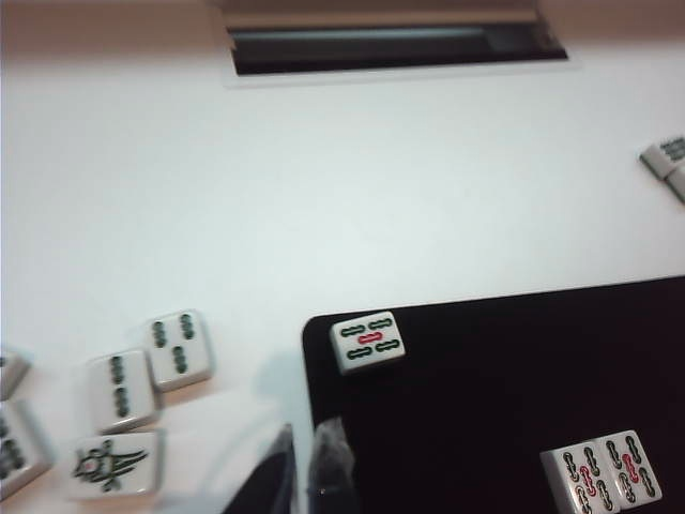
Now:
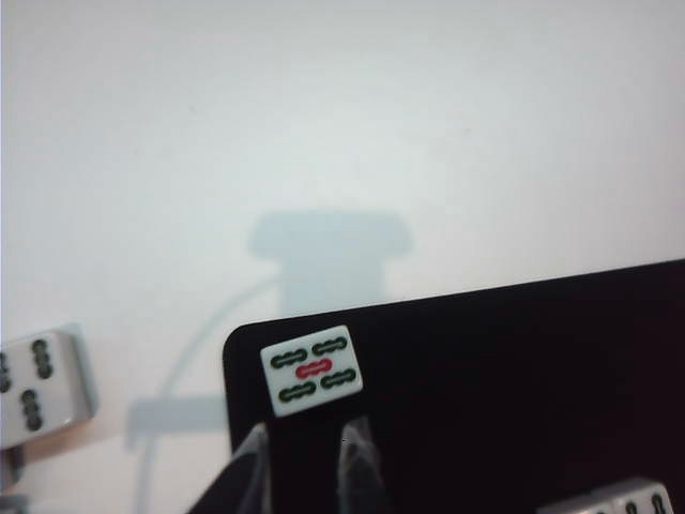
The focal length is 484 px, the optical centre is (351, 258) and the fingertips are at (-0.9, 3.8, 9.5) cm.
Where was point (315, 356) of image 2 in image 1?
[370, 330]
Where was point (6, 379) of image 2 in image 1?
[163, 338]
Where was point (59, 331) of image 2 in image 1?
[195, 311]
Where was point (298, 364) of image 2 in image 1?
[359, 335]
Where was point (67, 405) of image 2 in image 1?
[204, 358]
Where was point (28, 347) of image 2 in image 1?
[177, 318]
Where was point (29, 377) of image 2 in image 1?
[178, 338]
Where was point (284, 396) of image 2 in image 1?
[350, 355]
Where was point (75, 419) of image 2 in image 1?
[208, 367]
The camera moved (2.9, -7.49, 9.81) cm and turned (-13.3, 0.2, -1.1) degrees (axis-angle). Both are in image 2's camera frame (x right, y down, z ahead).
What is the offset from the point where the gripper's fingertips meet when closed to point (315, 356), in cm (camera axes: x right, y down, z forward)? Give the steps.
In image 1: (370, 330)
Lens distortion: small
With the camera's turn undone = (370, 330) rotated by (13.3, -0.2, 1.1) degrees = (368, 217)
Parallax in y = 217 - 356 = -139 px
Pixels from centre = 217 - 258 = -41 px
Depth = (focal length * move down - pixels from centre * move ahead) / parallax = (484 * (-7.49) - (-41) * 9.81) / (-139) = (-3625.16 - (-402.21)) / (-139) = -3222.95 / (-139) = 23.2 cm
Right of the camera = (x - centre x) * depth / focal length = (315 - 351) * 23.2 / 484 = -1.7 cm
Down from the camera = (y - centre y) * depth / focal length = (356 - 258) * 23.2 / 484 = 4.7 cm
From the fingertips = (right, down, depth) - fingertips = (-1.7, 4.7, 23.2) - (-0.9, 3.8, 9.5) = (-0.8, 0.9, 13.7) cm
Would closing now pinch that exact spot? no
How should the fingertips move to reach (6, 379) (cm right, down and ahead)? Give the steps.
In image 1: (163, 338)
Lens distortion: small
With the camera's turn undone = (163, 338) rotated by (13.3, -0.2, 1.1) degrees = (163, 221)
Parallax in y = 221 - 379 = -158 px
Pixels from centre = 221 - 258 = -37 px
Depth = (focal length * move down - pixels from centre * move ahead) / parallax = (484 * (-7.49) - (-37) * 9.81) / (-158) = (-3625.16 - (-362.97)) / (-158) = -3262.19 / (-158) = 20.6 cm
Right of the camera = (x - centre x) * depth / focal length = (6 - 351) * 20.6 / 484 = -14.7 cm
Down from the camera = (y - centre y) * depth / focal length = (379 - 258) * 20.6 / 484 = 5.2 cm
From the fingertips = (right, down, depth) - fingertips = (-14.7, 5.2, 20.6) - (-0.9, 3.8, 9.5) = (-13.8, 1.4, 11.1) cm
Would closing now pinch that exact spot? no
